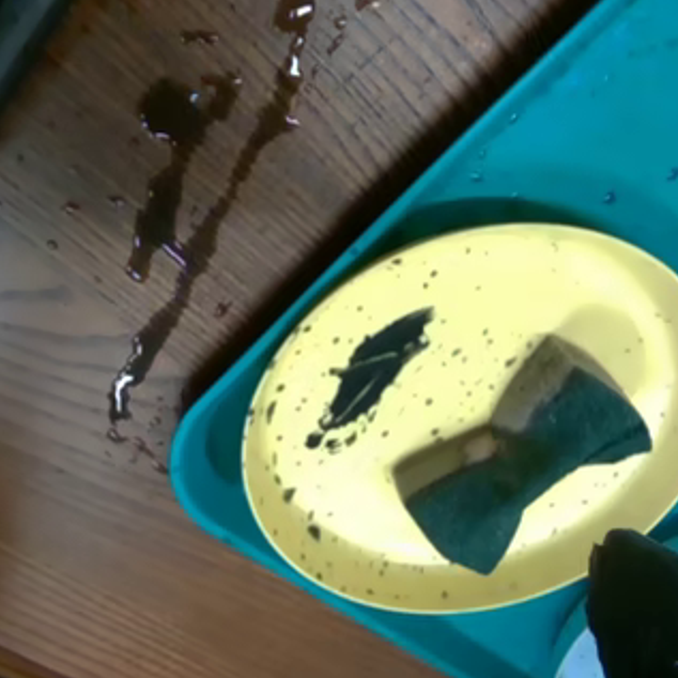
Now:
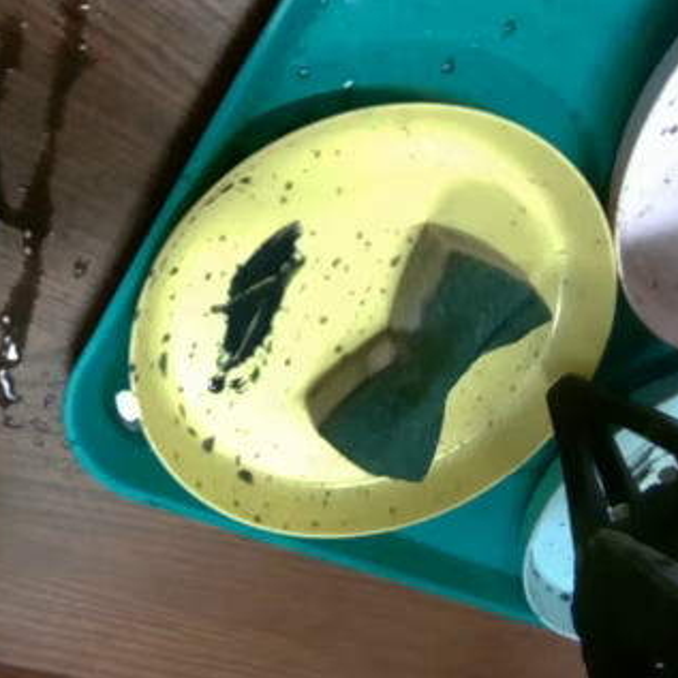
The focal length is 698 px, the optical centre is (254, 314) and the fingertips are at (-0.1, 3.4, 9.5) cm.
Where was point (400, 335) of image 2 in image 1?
[501, 432]
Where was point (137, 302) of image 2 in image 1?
[275, 353]
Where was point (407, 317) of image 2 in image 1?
[512, 418]
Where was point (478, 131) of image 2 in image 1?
[621, 260]
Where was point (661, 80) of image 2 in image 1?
out of view
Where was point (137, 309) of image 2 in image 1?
[273, 359]
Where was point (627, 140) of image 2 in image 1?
out of view
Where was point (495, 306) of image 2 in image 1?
[606, 427]
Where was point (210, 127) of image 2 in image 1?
[389, 210]
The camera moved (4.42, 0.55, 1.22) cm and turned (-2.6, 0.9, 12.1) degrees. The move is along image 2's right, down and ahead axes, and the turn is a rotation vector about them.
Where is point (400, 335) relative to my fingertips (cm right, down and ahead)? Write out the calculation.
Same point in image 1: (501, 432)
Lens distortion: small
With the camera's turn undone = (501, 432) rotated by (2.6, -0.9, -12.1) degrees = (503, 347)
Shift in x = 503 − 400 = 103 px
Pixels from centre = 503 − 254 = 249 px
Depth = (focal length × move right − pixels from centre × move ahead) / shift = (698 × 4.42 − 249 × 1.22) / 103 = (3085.16 − 303.78) / 103 = 2781.38 / 103 = 27.0 cm
Right of the camera = (x − centre x) × depth / focal length = (400 − 254) × 27.0 / 698 = 5.6 cm
Down from the camera = (y − centre y) × depth / focal length = (335 − 314) × 27.0 / 698 = 0.8 cm
Offset = (right, down, depth) − fingertips = (5.6, 0.8, 27.0) − (-0.1, 3.4, 9.5) = (5.7, -2.6, 17.5) cm
If I closed now, would that point be between the fingertips? no
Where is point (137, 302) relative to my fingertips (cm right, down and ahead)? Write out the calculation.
Same point in image 1: (275, 353)
Lens distortion: small
With the camera's turn undone = (275, 353) rotated by (2.6, -0.9, -12.1) degrees = (268, 317)
Shift in x = 268 − 137 = 131 px
Pixels from centre = 268 − 254 = 14 px
Depth = (focal length × move right − pixels from centre × move ahead) / shift = (698 × 4.42 − 14 × 1.22) / 131 = (3085.16 − 17.08) / 131 = 3068.08 / 131 = 23.4 cm
Right of the camera = (x − centre x) × depth / focal length = (137 − 254) × 23.4 / 698 = -3.9 cm
Down from the camera = (y − centre y) × depth / focal length = (302 − 314) × 23.4 / 698 = -0.4 cm
Offset = (right, down, depth) − fingertips = (-3.9, -0.4, 23.4) − (-0.1, 3.4, 9.5) = (-3.8, -3.8, 13.9) cm
If I closed now, would that point be between the fingertips? no
